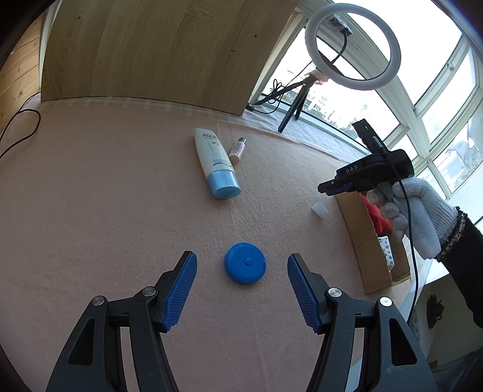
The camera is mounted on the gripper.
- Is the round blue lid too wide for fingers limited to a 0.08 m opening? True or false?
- False
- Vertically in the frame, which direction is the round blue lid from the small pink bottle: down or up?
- Down
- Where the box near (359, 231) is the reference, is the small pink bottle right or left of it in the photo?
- Left
